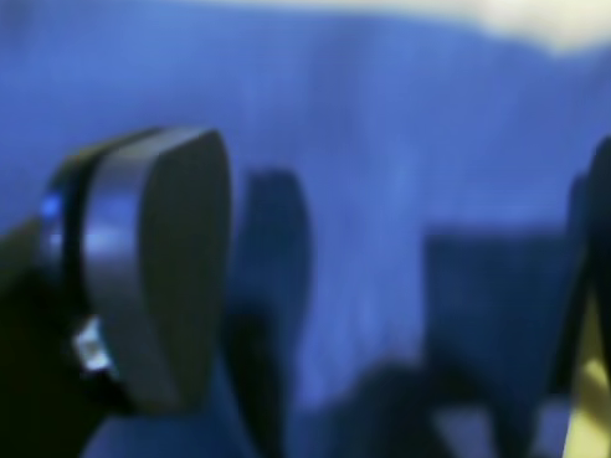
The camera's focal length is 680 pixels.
Query: Taking the surface at (160, 358) as the reference, how far behind it is the surface at (504, 269) in depth?
Result: 0.053 m
Query: From where this photo was taken, how far away is the surface at (91, 264)?
Result: 0.080 m
Query: Looking at this photo, would you say the surface at (458, 293) is nearer to the camera than the surface at (175, 204)?
Result: no
Query: Find the distance between the surface at (24, 271) and the camera.
Result: 0.080 m
Query: I'd like the distance from the camera to the surface at (45, 379).
Result: 0.081 m
Query: What distance separates the surface at (91, 264) from the surface at (24, 271)?
Result: 0.007 m
Query: How far is the surface at (458, 293) away from the surface at (504, 269)?
Result: 0.012 m
